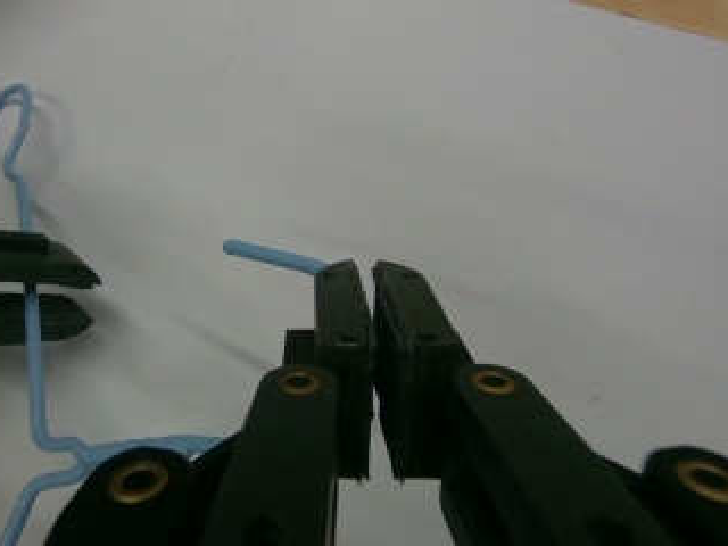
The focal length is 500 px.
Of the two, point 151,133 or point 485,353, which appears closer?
point 485,353

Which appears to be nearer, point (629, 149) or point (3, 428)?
point (3, 428)

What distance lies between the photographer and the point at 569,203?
224 millimetres

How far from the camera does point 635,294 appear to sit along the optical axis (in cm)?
20.3

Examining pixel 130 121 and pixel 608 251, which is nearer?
pixel 608 251

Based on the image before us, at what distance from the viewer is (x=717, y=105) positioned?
0.254 meters

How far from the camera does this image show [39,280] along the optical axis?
0.531 ft

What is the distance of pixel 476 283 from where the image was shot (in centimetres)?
20.4

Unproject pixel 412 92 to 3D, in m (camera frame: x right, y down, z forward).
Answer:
(0.025, -0.093, 0.256)

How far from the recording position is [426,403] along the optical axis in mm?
78

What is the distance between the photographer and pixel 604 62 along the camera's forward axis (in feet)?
0.880

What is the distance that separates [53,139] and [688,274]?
0.970 ft

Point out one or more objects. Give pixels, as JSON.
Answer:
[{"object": "wire", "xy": [32, 376]}, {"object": "hanger", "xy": [267, 258]}]

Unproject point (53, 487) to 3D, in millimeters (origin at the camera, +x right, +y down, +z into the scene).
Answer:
(-107, 74, 161)

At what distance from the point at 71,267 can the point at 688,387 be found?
22.4cm

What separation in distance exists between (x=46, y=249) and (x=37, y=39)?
7.25 inches

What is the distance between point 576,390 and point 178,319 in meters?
0.152

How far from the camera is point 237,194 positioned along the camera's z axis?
0.222 m
